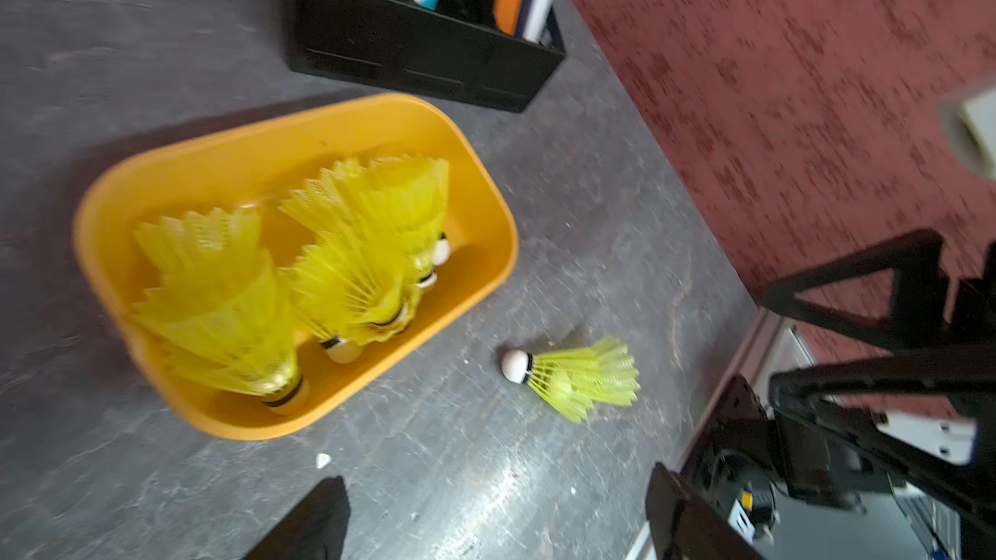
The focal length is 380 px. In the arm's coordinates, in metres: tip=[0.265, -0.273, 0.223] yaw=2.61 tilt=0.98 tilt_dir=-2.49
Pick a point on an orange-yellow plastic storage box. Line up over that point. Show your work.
Orange-yellow plastic storage box: at (237, 168)
Going straight down, the gripper lands at: (348, 467)
Gap right in the image ≈ -0.102 m
Gap up in the image ≈ 0.168 m
Image right, in the arm's axes = (cos(yaw), sin(yaw)) = (cos(2.61), sin(2.61)) = (-0.862, 0.507)
Image up, in the arm's axes = (-sin(yaw), cos(yaw)) = (-0.507, -0.862)
Move = gap right · image right + gap up · image up = -0.102 · (-0.862, 0.507) + 0.168 · (-0.507, -0.862) = (0.003, -0.197) m
New position = tip + move = (0.265, -0.273) + (0.003, -0.197) = (0.268, -0.470) m
Length of the move = √(0.003² + (-0.197)²) = 0.197 m
Already lined up (within 0.02 m)? 0.197 ≥ 0.02, so no
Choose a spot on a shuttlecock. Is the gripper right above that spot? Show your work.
Shuttlecock: at (577, 377)
Going straight down, the gripper lands at: (348, 467)
Gap right in the image ≈ 0.179 m
Gap up in the image ≈ 0.067 m
Image right, in the arm's axes = (cos(yaw), sin(yaw)) = (cos(2.61), sin(2.61)) = (-0.862, 0.507)
Image up, in the arm's axes = (-sin(yaw), cos(yaw)) = (-0.507, -0.862)
Move = gap right · image right + gap up · image up = 0.179 · (-0.862, 0.507) + 0.067 · (-0.507, -0.862) = (-0.188, 0.033) m
New position = tip + move = (0.265, -0.273) + (-0.188, 0.033) = (0.077, -0.240) m
Length of the move = √((-0.188)² + 0.033²) = 0.191 m
Lined up (within 0.02 m)? 0.191 ≥ 0.02, so no
